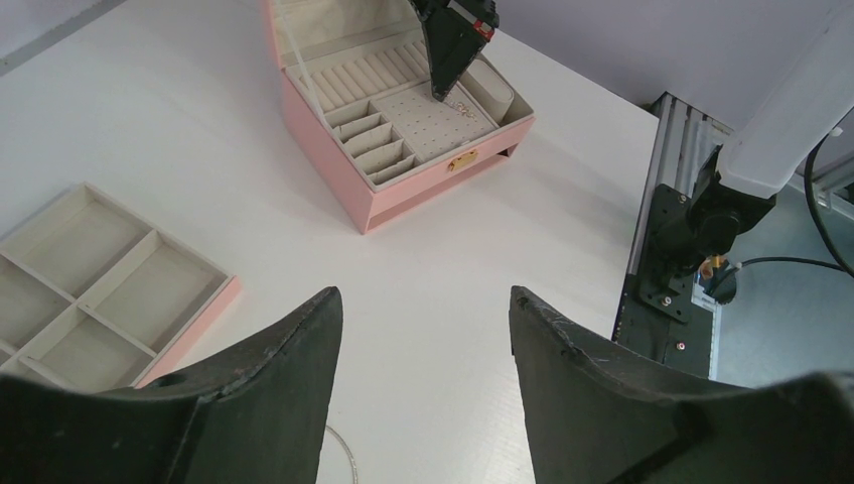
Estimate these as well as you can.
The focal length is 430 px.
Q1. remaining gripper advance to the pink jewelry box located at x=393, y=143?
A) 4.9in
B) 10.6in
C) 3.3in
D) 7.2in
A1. B) 10.6in

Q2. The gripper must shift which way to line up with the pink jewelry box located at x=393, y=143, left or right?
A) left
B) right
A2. A) left

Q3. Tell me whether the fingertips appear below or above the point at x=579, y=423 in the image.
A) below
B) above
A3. B) above

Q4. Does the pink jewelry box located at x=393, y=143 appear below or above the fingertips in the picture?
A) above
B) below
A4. A) above

